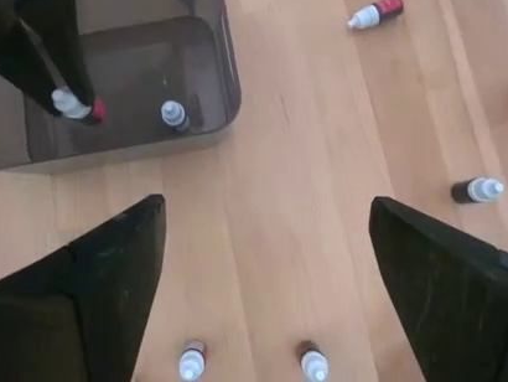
1. Which way, right or left in the camera's view, would the white cap at pixel [312, 361] move if kicked on the side turned away from the small white-capped bottle at pixel [172, 109]?
left
2. To crop the small white-capped bottle at pixel [172, 109] out of this picture while leaving the white cap at pixel [312, 361] in, which edge, right or left, should the crop come from?
left
